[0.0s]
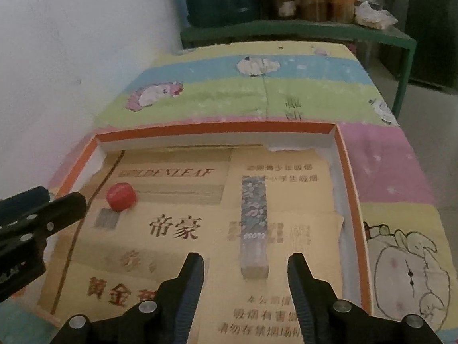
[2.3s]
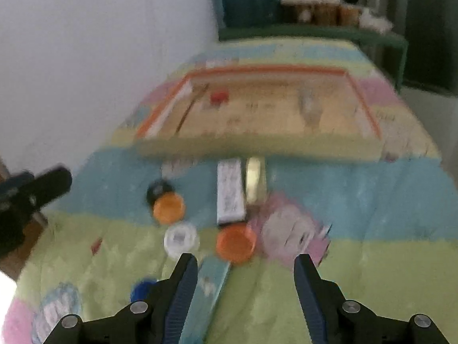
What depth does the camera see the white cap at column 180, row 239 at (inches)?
I'd say 7.9in.
